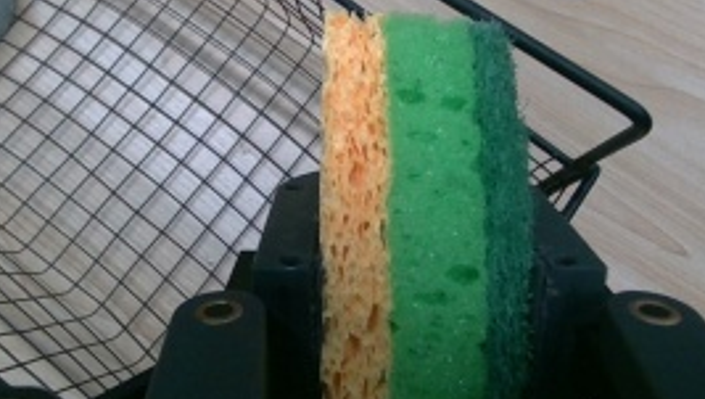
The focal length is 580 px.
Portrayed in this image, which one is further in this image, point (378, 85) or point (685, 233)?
point (685, 233)

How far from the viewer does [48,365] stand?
223 millimetres

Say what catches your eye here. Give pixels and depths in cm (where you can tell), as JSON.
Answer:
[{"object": "black wire basket", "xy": [128, 104]}, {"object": "sponge", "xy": [423, 117], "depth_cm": 7.6}]

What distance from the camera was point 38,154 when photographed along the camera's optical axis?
0.24 metres

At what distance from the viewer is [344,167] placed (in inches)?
2.99

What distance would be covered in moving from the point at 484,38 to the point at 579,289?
0.04 metres

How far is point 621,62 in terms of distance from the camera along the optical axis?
0.830 ft

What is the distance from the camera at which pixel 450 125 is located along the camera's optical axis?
76 mm

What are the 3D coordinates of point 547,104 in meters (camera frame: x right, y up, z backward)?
(0.085, 0.042, -0.248)

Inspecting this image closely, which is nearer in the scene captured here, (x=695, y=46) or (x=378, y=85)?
(x=378, y=85)

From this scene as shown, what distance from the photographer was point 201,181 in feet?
0.78

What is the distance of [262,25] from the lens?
25.5 cm

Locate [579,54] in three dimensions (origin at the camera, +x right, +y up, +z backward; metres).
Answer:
(0.101, 0.065, -0.254)

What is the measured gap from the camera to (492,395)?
0.07 metres

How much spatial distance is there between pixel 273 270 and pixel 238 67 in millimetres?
192

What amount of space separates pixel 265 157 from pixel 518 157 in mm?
175

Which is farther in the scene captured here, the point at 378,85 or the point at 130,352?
the point at 130,352

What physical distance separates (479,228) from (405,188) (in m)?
0.01
